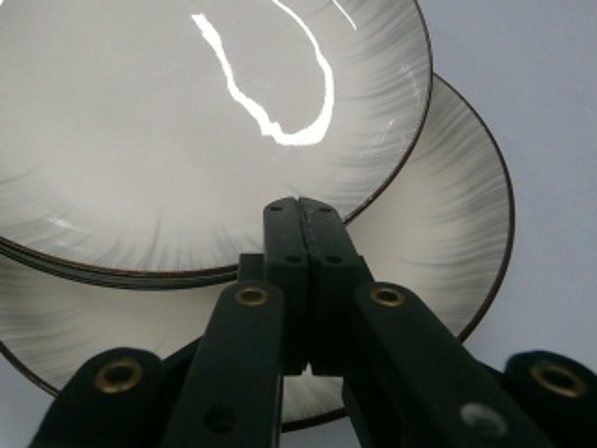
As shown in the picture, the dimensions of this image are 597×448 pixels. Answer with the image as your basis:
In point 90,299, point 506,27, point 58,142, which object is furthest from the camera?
point 506,27

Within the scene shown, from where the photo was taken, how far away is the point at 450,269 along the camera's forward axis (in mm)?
138

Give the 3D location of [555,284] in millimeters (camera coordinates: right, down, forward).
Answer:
(91, 21, 151)

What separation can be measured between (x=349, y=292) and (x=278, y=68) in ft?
0.461

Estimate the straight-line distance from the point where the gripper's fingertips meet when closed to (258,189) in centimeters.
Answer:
5.0

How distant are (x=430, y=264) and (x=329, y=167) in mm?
53

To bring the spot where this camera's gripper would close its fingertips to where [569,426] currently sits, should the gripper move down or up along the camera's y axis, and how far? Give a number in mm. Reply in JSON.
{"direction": "down", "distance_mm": 18}

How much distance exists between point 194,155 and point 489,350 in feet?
0.410

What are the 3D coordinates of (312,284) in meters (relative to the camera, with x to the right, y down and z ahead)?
(0.003, 0.012, 0.079)

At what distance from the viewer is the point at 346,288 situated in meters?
0.077

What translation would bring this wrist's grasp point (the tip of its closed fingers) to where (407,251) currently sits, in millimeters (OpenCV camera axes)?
(40, 3, 39)

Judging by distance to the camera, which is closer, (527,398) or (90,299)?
(527,398)

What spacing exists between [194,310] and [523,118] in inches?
7.14

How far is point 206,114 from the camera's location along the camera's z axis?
0.578ft

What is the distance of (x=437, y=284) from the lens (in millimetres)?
133

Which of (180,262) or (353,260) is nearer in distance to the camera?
(353,260)

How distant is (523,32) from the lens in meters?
0.252

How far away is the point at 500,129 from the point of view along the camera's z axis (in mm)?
199

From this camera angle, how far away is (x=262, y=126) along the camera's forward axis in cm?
17.6

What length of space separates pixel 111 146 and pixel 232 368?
0.131m

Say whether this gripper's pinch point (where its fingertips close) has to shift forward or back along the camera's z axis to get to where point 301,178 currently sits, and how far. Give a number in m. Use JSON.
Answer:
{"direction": "forward", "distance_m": 0.049}

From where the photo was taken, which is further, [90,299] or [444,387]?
[90,299]

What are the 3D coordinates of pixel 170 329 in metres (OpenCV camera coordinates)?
(-0.035, 0.029, 0.110)

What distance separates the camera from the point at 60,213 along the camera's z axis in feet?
0.422

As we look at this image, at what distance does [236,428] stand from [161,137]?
0.465 feet

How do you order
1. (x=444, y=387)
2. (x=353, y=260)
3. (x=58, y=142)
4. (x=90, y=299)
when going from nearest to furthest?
(x=444, y=387) < (x=353, y=260) < (x=90, y=299) < (x=58, y=142)

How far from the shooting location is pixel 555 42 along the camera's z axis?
0.811 ft
